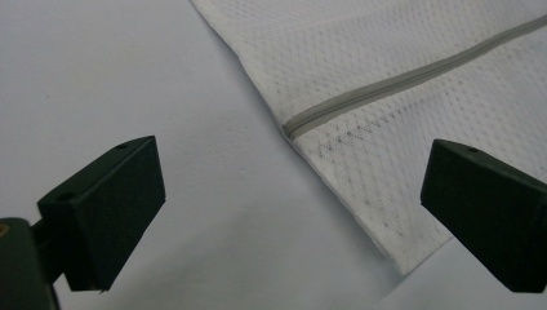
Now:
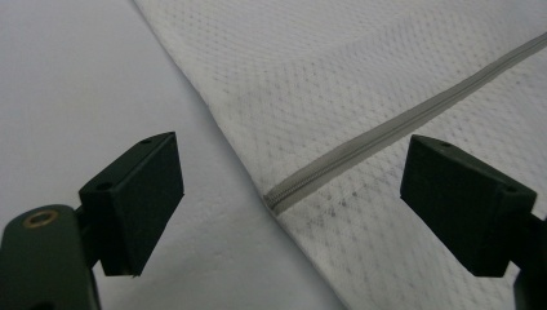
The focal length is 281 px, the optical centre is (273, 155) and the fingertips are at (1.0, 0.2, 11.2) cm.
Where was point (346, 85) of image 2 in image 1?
[356, 48]
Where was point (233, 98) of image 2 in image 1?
[259, 52]
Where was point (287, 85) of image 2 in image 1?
[305, 46]
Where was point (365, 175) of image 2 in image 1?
[368, 114]
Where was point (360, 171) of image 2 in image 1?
[364, 111]
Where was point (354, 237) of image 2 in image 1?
[355, 157]
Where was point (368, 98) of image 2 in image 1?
[374, 60]
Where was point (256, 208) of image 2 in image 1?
[275, 138]
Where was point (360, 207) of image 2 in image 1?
[362, 136]
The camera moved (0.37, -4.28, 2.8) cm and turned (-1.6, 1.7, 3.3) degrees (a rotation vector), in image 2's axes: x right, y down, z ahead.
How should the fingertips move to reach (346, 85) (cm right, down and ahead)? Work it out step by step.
Same point in image 1: (356, 48)
Lens distortion: small
Without the rotation = (356, 48) rotated by (1.6, -1.7, -3.3) degrees = (341, 35)
Parallax in y = 35 - 85 = -50 px
Pixels from centre = 35 - 155 = -120 px
Depth = (focal length · move down - pixels from centre · move ahead) / parallax = (281 · (-4.28) - (-120) · 2.8) / (-50) = (-1202.68 - (-336)) / (-50) = -866.68 / (-50) = 17.3 cm
Right of the camera = (x - centre x) · depth / focal length = (346 - 273) · 17.3 / 281 = 4.5 cm
Down from the camera = (y - centre y) · depth / focal length = (85 - 155) · 17.3 / 281 = -4.3 cm
From the fingertips = (right, down, depth) - fingertips = (4.5, -4.3, 17.3) - (1.0, 0.2, 11.2) = (3.5, -4.5, 6.1) cm
Between the fingers? no
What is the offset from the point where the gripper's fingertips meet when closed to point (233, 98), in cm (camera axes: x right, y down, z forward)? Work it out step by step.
Same point in image 1: (259, 52)
Lens distortion: small
Without the rotation = (259, 52) rotated by (1.6, -1.7, -3.3) degrees = (244, 44)
Parallax in y = 44 - 98 = -54 px
Pixels from centre = 44 - 155 = -111 px
Depth = (focal length · move down - pixels from centre · move ahead) / parallax = (281 · (-4.28) - (-111) · 2.8) / (-54) = (-1202.68 - (-310.8)) / (-54) = -891.88 / (-54) = 16.5 cm
Right of the camera = (x - centre x) · depth / focal length = (233 - 273) · 16.5 / 281 = -2.3 cm
Down from the camera = (y - centre y) · depth / focal length = (98 - 155) · 16.5 / 281 = -3.3 cm
From the fingertips = (right, down, depth) - fingertips = (-2.3, -3.3, 16.5) - (1.0, 0.2, 11.2) = (-3.3, -3.5, 5.3) cm
Between the fingers? no
